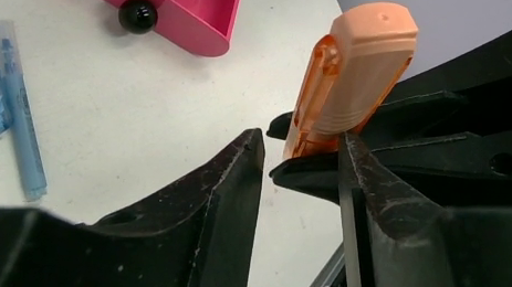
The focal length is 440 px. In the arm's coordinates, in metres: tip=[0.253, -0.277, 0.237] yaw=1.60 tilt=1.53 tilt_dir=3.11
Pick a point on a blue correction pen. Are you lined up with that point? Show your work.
Blue correction pen: at (33, 181)
Where the gripper would land if lowered straight down: (12, 245)
Offset right in the image ≈ -0.006 m, after correcting for the viewing angle (in raw pixels, the point is right of the landing spot)
Offset up in the image ≈ 0.036 m
Image right, in the arm's axes = (cos(yaw), sin(yaw)) = (cos(1.60), sin(1.60)) = (-0.029, 1.000)
Image up, in the arm's axes = (-sin(yaw), cos(yaw)) = (-1.000, -0.029)
Move = offset right · image right + offset up · image up = -0.006 · (-0.029, 1.000) + 0.036 · (-1.000, -0.029) = (-0.036, -0.007) m
New position = tip + move = (0.253, -0.277) + (-0.036, -0.007) = (0.217, -0.284) m
Distance to move = √((-0.036)² + (-0.007)²) = 0.037 m
Lined up (within 0.02 m)? 0.037 ≥ 0.02, so no
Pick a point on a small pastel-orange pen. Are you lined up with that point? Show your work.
Small pastel-orange pen: at (358, 62)
Where the gripper would land if lowered straight down: (12, 245)
Offset right in the image ≈ -0.026 m, after correcting for the viewing angle (in raw pixels, the point is right of the landing spot)
Offset up in the image ≈ -0.002 m
Image right, in the arm's axes = (cos(yaw), sin(yaw)) = (cos(1.60), sin(1.60)) = (-0.029, 1.000)
Image up, in the arm's axes = (-sin(yaw), cos(yaw)) = (-1.000, -0.029)
Move = offset right · image right + offset up · image up = -0.026 · (-0.029, 1.000) + (-0.002) · (-1.000, -0.029) = (0.003, -0.026) m
New position = tip + move = (0.253, -0.277) + (0.003, -0.026) = (0.256, -0.303) m
Distance to move = √(0.003² + (-0.026)²) = 0.026 m
Lined up (within 0.02 m)? 0.026 ≥ 0.02, so no
